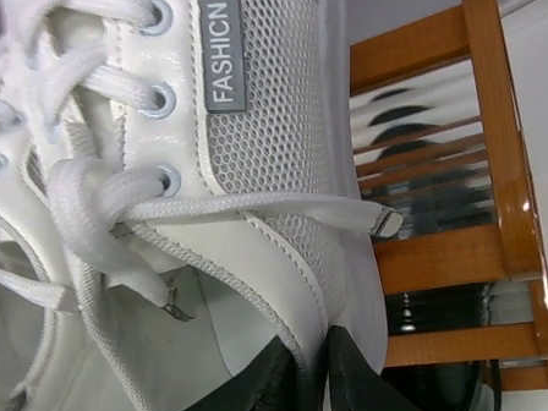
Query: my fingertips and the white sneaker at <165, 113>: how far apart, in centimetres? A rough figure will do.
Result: 8 centimetres in a straight line.
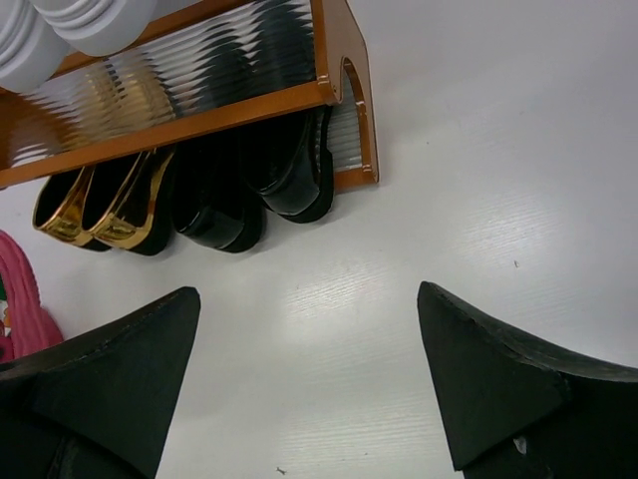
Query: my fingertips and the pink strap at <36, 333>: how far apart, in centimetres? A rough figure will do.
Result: 40 centimetres in a straight line.
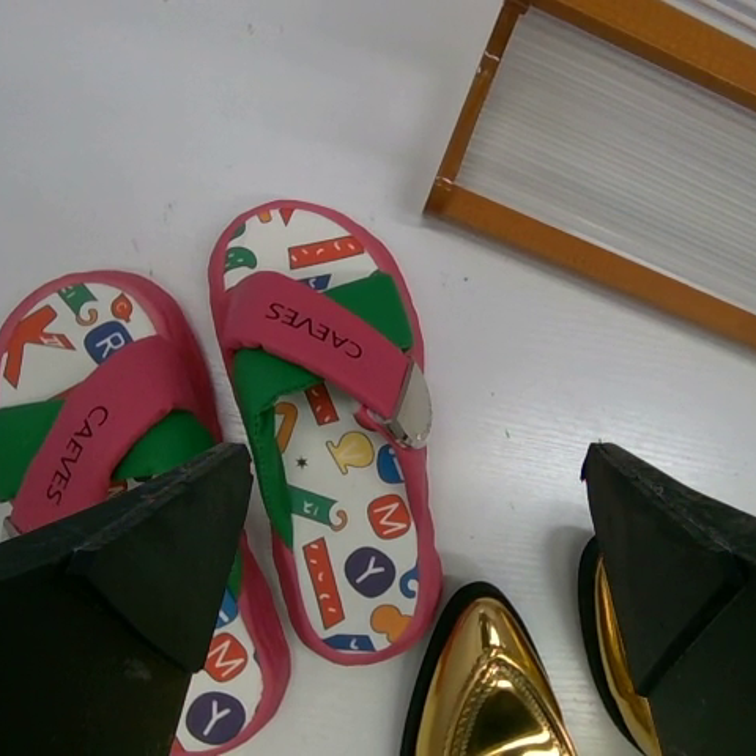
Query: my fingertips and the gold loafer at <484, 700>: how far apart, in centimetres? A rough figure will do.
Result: 22 centimetres in a straight line.
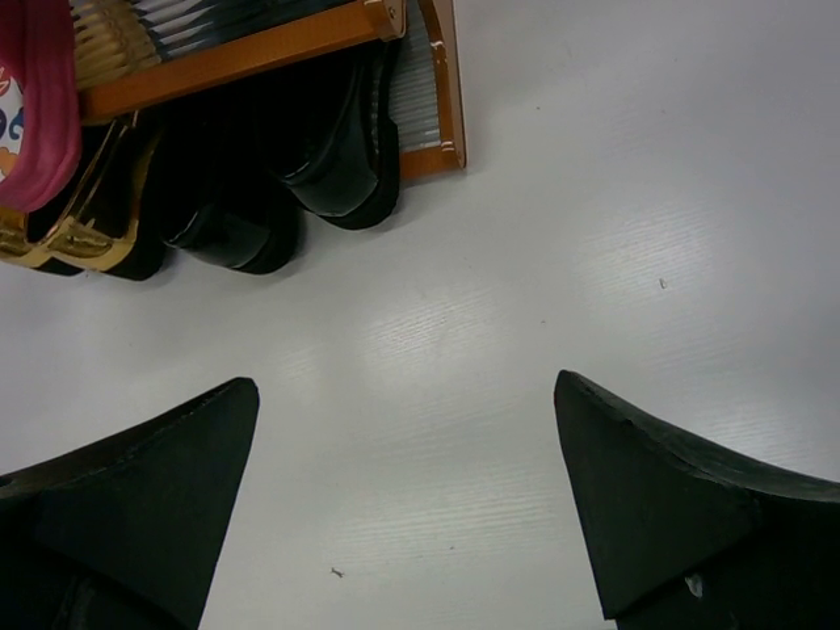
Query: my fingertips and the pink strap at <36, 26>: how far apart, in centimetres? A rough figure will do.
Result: 37 centimetres in a straight line.
